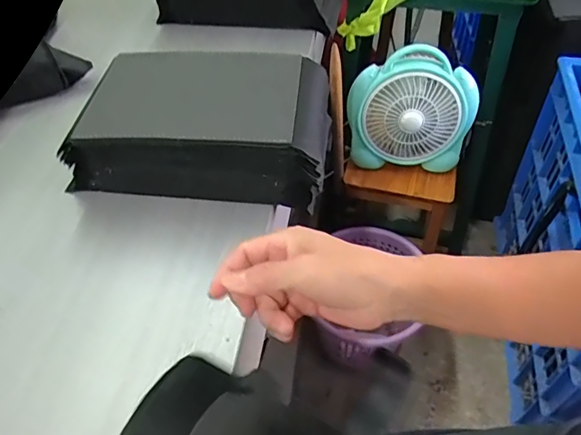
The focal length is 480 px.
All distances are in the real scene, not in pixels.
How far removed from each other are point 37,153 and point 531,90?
37.87 inches

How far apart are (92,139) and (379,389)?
0.36 meters

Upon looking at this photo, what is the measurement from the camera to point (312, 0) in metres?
0.74

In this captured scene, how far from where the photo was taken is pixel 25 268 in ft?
1.63

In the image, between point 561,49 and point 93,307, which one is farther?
point 561,49

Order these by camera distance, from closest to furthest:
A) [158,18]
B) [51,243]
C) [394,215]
[51,243] → [158,18] → [394,215]

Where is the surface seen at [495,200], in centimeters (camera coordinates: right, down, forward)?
(53.1, -4.5, 124.2)

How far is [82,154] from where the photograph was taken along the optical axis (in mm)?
499

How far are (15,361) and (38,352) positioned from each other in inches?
0.81

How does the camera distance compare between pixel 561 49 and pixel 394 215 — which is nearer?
pixel 561 49

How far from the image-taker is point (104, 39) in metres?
0.84

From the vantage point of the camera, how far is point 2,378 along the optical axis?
17.14 inches

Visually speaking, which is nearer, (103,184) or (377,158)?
(103,184)

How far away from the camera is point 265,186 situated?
1.700 feet

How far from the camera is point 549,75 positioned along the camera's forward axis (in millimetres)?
1026

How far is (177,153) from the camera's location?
480 mm

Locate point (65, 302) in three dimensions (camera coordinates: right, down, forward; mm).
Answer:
(-223, 85, 475)

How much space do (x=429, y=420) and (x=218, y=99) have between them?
35.85 inches

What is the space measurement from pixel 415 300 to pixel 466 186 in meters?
0.98

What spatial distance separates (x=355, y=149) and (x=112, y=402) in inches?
28.00

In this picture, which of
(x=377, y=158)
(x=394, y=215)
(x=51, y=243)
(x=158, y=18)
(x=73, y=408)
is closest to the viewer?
(x=73, y=408)

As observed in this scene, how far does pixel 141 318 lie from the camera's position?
462 millimetres

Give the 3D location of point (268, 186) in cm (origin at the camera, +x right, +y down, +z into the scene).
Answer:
(-2.3, -3.4, 51.6)
